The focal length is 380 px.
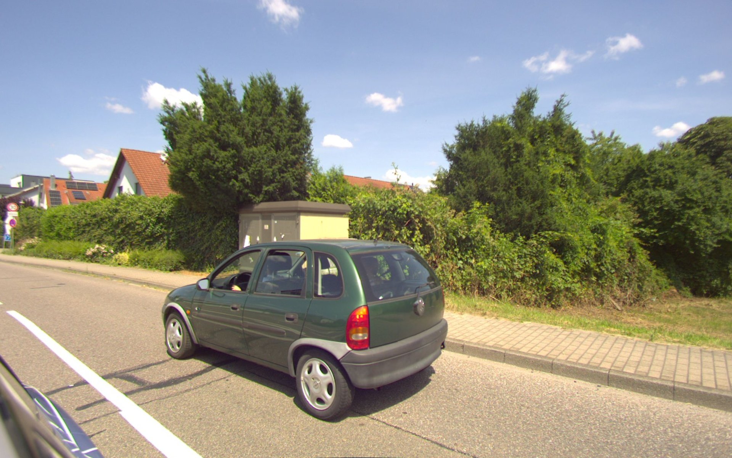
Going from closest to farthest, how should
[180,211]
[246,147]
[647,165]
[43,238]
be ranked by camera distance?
[246,147] → [180,211] → [647,165] → [43,238]

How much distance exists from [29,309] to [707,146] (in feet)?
130

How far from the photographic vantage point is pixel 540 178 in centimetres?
1268

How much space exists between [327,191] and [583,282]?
9387 millimetres

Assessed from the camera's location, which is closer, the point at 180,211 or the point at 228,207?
the point at 228,207

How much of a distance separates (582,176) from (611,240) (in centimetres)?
250

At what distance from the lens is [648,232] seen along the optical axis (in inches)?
658

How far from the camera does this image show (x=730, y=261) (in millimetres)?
19188

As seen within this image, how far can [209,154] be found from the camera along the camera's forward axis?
1103 cm

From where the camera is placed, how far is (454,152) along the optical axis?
16956 mm

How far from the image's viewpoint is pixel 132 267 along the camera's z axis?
15993 millimetres

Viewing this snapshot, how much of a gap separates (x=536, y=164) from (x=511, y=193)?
5.79ft

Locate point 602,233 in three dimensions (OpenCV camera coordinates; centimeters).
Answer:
(840, 18, 1317)

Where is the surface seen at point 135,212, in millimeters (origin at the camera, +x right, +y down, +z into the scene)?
(-9827, -650, 16610)

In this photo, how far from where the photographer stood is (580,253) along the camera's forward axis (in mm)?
12226

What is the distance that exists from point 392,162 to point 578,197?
31.0ft

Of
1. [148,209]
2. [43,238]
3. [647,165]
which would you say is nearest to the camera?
[148,209]

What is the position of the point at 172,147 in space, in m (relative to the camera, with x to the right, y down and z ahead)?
(-6.41, -2.65, 12.97)

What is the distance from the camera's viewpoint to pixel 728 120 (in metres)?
28.6

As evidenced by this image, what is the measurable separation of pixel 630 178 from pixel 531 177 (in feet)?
37.6

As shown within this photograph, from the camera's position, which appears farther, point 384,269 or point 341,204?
point 341,204

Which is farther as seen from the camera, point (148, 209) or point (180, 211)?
point (148, 209)

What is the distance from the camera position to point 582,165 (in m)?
14.3
